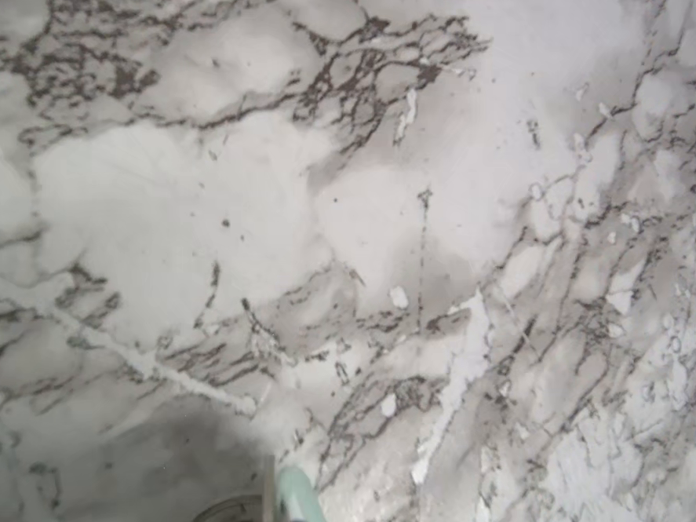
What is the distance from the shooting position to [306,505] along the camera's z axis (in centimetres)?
11.0

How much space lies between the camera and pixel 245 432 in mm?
105

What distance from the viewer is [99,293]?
9.1 centimetres

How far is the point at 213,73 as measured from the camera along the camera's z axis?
108mm

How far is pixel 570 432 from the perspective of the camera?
0.161 meters

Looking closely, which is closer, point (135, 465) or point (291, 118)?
point (135, 465)

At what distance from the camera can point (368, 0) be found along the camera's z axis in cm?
13.4

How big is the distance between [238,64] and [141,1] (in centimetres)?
2.3

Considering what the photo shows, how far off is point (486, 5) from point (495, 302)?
0.261 feet

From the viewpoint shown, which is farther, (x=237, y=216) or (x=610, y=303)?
(x=610, y=303)

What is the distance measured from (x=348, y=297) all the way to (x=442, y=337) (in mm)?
29

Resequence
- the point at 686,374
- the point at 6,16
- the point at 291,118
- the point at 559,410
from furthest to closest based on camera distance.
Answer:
the point at 686,374 > the point at 559,410 > the point at 291,118 > the point at 6,16

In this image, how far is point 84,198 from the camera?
90 mm

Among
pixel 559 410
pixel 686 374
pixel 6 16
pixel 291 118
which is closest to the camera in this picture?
pixel 6 16

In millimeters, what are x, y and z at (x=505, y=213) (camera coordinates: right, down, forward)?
(42, -12, 155)

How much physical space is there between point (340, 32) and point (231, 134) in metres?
0.040

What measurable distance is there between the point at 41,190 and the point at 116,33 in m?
0.033

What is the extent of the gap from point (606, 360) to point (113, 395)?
0.475 feet

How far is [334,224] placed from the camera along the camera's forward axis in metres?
0.122

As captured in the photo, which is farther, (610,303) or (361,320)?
(610,303)

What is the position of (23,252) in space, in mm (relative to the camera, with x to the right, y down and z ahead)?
(-57, -1, 84)

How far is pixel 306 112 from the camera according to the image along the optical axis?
0.394 ft

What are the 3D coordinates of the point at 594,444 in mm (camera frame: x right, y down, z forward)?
(69, 49, 166)
